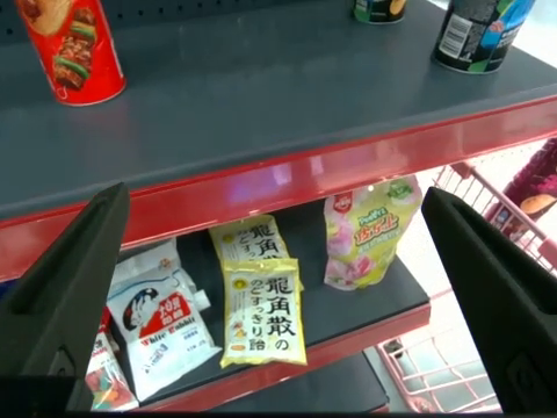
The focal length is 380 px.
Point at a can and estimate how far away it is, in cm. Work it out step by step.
Position in the image: (66, 22)
Endpoints: (40, 57), (109, 34)
Apparent span = sqrt((109 - 40)^2 + (57 - 34)^2) = 73 px
Real span: about 6.0 cm
Distance = focal length * real span / apparent span = 380 * 6.0 / 73 = 31.2 cm
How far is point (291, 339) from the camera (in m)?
0.599
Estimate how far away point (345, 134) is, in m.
0.300
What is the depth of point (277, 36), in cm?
44.5
